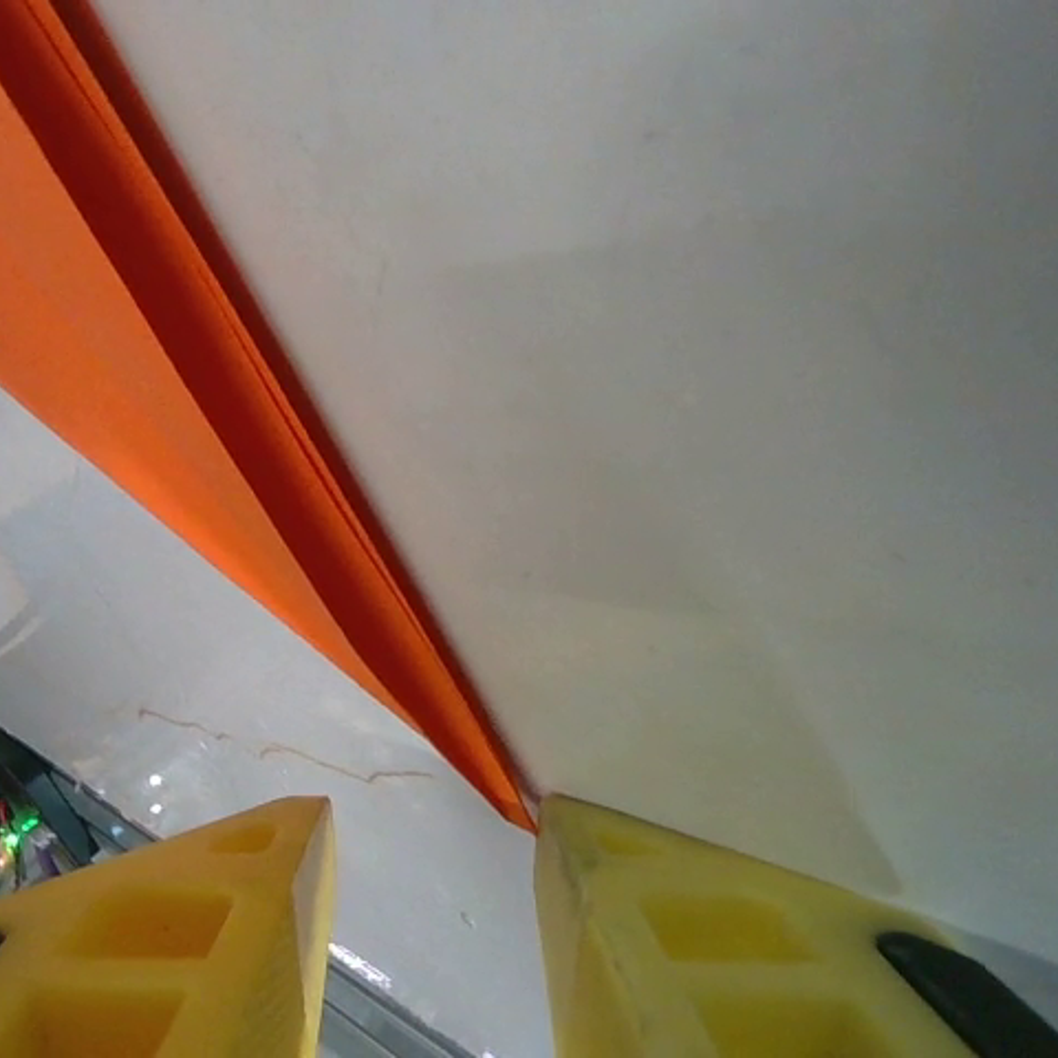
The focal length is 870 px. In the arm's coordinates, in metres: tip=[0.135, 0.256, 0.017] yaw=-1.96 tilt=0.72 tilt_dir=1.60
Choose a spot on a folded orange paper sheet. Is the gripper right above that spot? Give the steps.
Folded orange paper sheet: pixel (56, 287)
Going straight down, the gripper lands at: (474, 797)
Error right in the picture ≈ -0.056 m
Error up in the picture ≈ 0.045 m
Picture right, in the arm's axes = (cos(yaw), sin(yaw)) = (cos(-1.96), sin(-1.96)) = (-0.379, -0.925)
Picture up, in the arm's axes = (-sin(yaw), cos(yaw)) = (0.925, -0.379)
Move = error right * picture right + error up * picture up = -0.056 * (-0.379, -0.925) + 0.045 * (0.925, -0.379) = (0.063, 0.035) m
New position = tip + move = (0.135, 0.256) + (0.063, 0.035) = (0.198, 0.291) m
Length of the move = sqrt(0.063^2 + 0.035^2) = 0.072 m
Lined up (within 0.02 m)? 0.072 >= 0.02, so no
